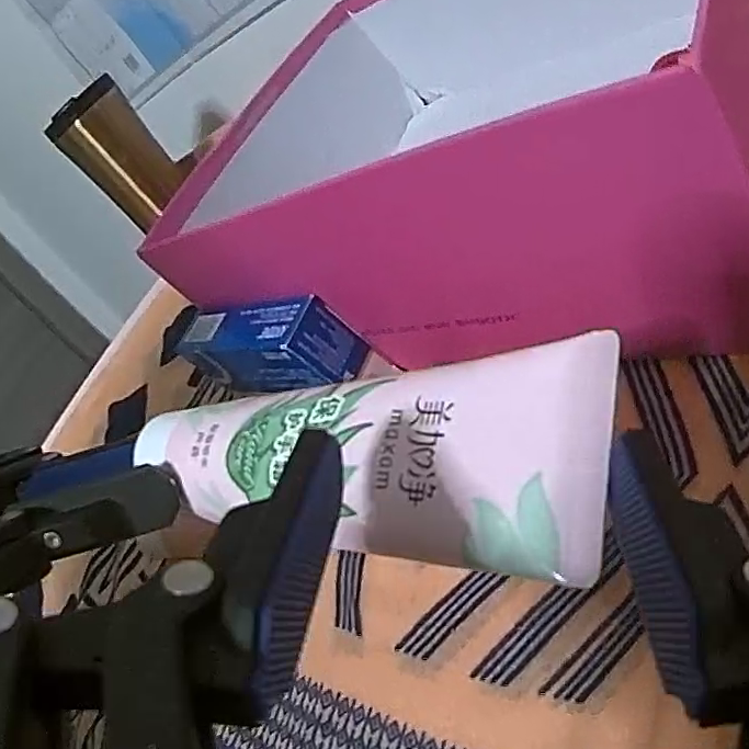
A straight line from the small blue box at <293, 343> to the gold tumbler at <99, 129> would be 16.0 inches long.
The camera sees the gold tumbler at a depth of 20.8 inches.
